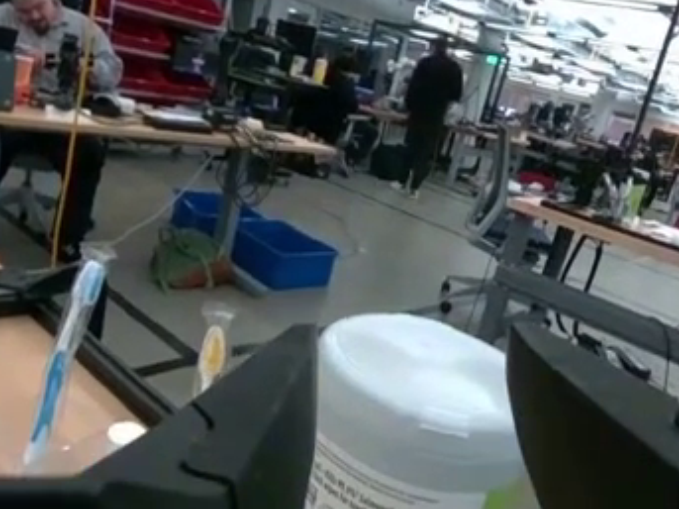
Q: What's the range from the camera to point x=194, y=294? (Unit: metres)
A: 3.06 meters.
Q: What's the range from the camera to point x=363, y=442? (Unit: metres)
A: 0.26 meters.
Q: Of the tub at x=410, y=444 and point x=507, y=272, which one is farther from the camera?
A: Point x=507, y=272.
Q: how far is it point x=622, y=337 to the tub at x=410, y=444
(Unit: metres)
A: 2.49 meters.
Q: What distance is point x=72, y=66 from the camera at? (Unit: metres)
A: 2.55 meters.
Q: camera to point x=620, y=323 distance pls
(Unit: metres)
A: 2.47 meters.
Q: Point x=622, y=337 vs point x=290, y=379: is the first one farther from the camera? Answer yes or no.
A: Yes.
